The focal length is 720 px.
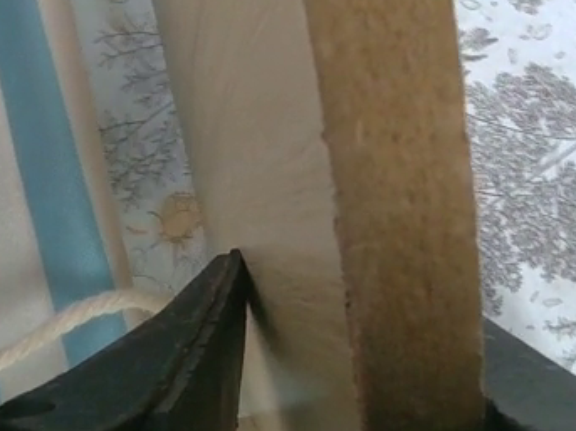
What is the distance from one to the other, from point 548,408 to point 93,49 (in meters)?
0.27

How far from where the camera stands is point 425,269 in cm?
7.3

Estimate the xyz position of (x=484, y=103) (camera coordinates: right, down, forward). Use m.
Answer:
(0.092, -0.052, 0.329)

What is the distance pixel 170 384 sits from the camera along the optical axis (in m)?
0.08

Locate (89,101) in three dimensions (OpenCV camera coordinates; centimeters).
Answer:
(-8.1, -4.7, 30.1)

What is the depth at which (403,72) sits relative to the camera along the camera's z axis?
0.07 metres

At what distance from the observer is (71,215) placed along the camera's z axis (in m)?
0.30

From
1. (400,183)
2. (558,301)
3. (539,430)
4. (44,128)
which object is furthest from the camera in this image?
(558,301)

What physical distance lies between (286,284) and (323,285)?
24 millimetres

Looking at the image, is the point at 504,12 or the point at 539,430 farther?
the point at 504,12

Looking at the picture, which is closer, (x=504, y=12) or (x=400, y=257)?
(x=400, y=257)

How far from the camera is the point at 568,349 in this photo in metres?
0.33

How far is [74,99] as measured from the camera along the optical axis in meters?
0.30

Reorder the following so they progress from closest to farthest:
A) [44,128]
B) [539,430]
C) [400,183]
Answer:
1. [539,430]
2. [400,183]
3. [44,128]

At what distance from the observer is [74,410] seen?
74 millimetres

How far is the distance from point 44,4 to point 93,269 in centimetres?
11.1

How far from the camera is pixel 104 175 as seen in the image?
0.985 ft

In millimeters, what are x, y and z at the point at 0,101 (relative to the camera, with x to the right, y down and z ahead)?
(-114, -46, 295)

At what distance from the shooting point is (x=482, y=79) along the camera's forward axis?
0.33 meters

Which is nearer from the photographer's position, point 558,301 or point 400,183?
point 400,183

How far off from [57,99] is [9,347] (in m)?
0.10

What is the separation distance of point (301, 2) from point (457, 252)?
29 mm
